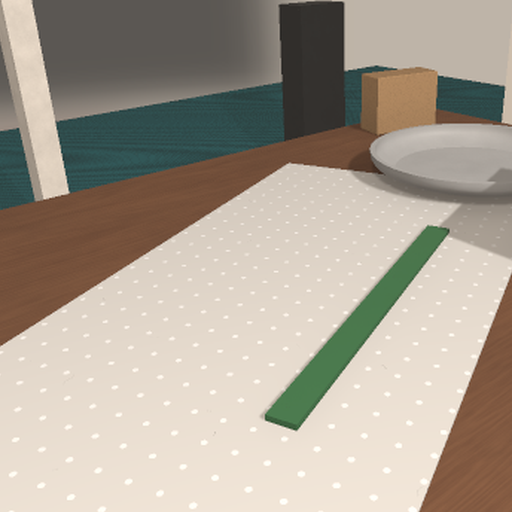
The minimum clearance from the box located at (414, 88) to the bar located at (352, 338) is 24 cm.
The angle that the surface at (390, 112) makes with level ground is 90 deg.
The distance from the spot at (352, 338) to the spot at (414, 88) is 40 cm.
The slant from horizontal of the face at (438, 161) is 0 deg.
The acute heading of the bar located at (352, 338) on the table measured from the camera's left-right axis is 58 deg.
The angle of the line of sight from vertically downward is 64 deg.
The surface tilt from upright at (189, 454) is 90 deg.
